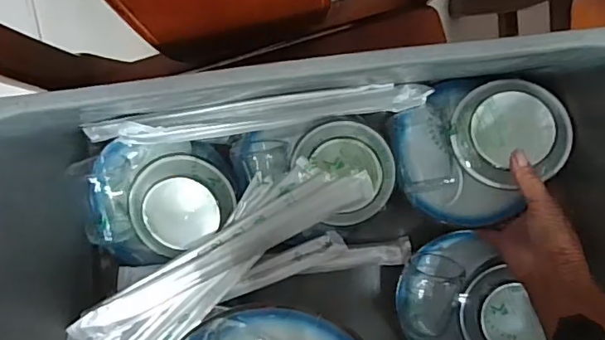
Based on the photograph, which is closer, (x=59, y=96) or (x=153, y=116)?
(x=59, y=96)

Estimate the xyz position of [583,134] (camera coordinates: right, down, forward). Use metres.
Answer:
(0.260, -0.033, 0.475)

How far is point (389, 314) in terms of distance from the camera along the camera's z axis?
1.949 feet

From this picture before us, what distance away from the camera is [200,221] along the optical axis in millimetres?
562

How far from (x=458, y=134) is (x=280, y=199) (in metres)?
0.183

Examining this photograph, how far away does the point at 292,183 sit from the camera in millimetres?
495

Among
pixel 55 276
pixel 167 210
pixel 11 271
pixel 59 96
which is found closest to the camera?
pixel 59 96

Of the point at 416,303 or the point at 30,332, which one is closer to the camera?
the point at 30,332

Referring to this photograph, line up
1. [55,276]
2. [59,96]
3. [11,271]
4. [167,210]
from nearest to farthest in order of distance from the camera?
[59,96] → [11,271] → [55,276] → [167,210]

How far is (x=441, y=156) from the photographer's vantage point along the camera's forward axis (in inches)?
19.90

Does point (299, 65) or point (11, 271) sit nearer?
point (299, 65)

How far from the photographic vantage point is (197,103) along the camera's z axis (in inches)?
19.05

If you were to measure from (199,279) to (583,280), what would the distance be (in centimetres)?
33.5

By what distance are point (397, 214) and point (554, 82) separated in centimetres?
20.9

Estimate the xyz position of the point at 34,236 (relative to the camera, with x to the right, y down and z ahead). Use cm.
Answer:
(-23.3, 5.8, 44.7)

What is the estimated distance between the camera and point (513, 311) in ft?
1.673

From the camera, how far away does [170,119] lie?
501mm

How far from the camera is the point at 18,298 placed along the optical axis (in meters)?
0.415

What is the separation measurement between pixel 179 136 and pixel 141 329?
7.64 inches

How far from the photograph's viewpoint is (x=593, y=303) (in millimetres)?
397

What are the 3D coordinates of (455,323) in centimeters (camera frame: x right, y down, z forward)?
(16.1, 16.1, 54.2)

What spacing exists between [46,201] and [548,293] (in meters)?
0.443

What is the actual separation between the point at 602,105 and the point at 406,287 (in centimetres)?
26.1
